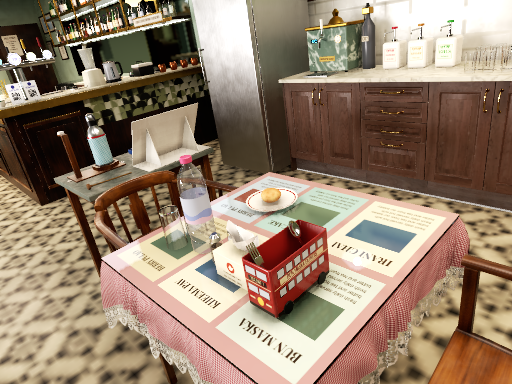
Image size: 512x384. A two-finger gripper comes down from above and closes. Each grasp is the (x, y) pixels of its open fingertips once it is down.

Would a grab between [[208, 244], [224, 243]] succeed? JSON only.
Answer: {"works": true}

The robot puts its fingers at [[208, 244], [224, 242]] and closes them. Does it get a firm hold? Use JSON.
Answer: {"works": true}

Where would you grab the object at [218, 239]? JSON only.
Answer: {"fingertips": [[208, 245], [224, 242]]}

